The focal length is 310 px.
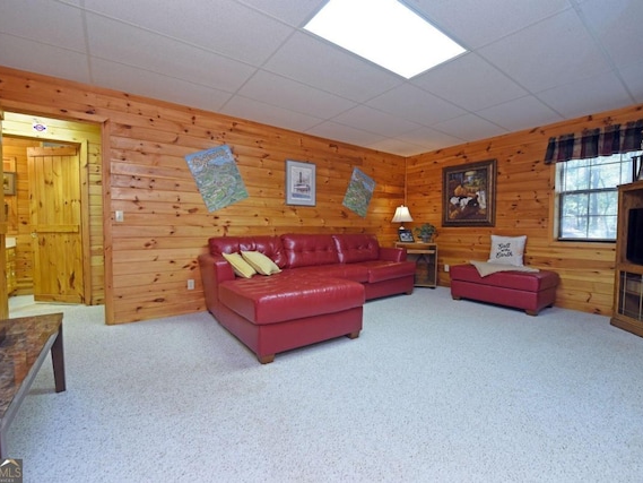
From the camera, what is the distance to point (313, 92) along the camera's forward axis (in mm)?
2964

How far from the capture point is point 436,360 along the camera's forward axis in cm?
229

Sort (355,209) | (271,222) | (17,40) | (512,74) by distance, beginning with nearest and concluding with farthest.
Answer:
(17,40) < (512,74) < (271,222) < (355,209)

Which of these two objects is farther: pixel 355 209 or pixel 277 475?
pixel 355 209

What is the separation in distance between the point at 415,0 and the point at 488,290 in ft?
10.3

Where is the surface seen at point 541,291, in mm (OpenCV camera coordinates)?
(2413, 547, 3465)

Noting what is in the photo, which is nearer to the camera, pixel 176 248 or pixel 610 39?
pixel 610 39

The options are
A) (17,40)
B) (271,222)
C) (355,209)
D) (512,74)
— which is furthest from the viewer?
(355,209)

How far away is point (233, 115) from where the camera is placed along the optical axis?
11.8ft

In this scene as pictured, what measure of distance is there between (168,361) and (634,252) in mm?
4250

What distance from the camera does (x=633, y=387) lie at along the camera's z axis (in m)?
1.96

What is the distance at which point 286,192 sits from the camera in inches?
164

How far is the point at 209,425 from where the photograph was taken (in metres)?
1.51

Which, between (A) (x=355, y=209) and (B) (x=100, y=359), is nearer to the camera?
(B) (x=100, y=359)

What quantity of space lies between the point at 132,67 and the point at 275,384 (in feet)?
8.83

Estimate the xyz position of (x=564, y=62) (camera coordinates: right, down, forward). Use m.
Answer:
(1.88, -1.38, 2.45)

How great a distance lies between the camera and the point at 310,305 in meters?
2.36

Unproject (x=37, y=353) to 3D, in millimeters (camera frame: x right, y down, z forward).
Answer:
(-1202, 473, 1262)

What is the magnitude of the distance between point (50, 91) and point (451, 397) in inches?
155

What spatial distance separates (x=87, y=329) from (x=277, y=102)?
290 centimetres

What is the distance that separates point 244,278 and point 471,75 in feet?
8.81

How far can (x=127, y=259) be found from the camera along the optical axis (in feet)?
9.93

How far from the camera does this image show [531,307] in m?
3.41
